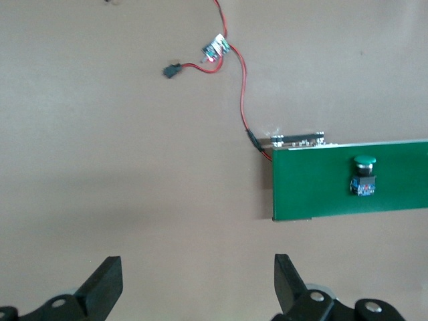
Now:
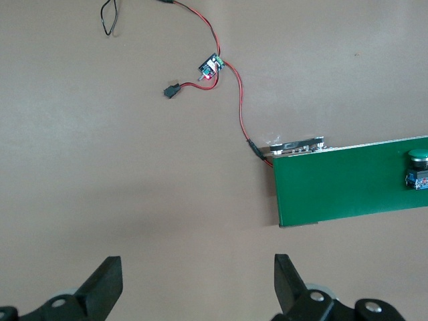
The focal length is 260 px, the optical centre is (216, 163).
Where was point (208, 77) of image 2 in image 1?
[212, 60]
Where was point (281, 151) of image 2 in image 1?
[281, 143]
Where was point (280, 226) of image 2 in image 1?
[273, 220]
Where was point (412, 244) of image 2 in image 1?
[395, 245]
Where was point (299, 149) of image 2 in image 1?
[300, 143]
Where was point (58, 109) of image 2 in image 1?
[44, 78]
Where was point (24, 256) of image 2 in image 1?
out of view
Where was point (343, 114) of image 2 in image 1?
[343, 112]
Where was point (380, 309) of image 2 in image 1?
on the gripper
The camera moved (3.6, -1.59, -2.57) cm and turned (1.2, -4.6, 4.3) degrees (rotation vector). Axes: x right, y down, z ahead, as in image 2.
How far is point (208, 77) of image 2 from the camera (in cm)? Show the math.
Same point in image 1: (212, 60)
Lens distortion: small
Corrected for the turn = (212, 60) rotated by (-1.2, 4.6, -4.3) degrees = (225, 66)
Disparity in x = 225 - 208 = 17 px
Pixels from centre = 225 - 216 = 9 px
Depth = (focal length * move right - pixels from centre * move ahead) / disparity = (260 * 3.6 - 9 * (-2.57)) / 17 = (936 - (-23.13)) / 17 = 959.13 / 17 = 56.4 cm
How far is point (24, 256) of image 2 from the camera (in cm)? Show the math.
Same point in image 1: out of view, so can't triangulate
Estimated depth: about 63.6 cm
